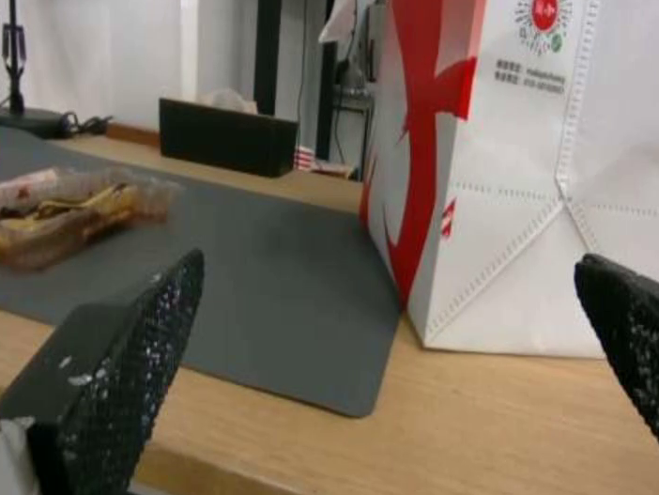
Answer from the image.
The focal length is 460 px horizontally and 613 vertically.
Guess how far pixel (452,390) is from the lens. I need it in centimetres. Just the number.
29.6
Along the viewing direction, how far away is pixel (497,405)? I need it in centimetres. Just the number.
28.7
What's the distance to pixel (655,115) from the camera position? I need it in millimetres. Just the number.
310
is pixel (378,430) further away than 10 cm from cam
yes
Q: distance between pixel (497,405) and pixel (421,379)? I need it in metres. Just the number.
0.049
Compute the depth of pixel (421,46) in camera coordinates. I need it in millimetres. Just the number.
347
